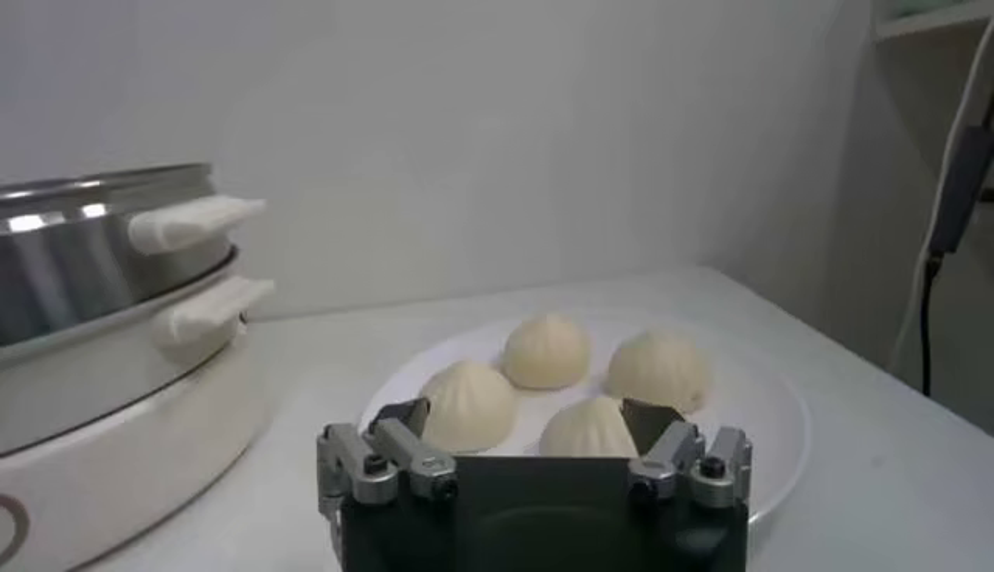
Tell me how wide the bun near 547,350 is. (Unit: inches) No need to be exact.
3 inches
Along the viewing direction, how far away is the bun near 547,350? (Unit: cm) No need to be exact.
43 centimeters
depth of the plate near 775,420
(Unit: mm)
357 millimeters
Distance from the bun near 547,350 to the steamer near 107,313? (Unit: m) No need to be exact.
0.30 meters
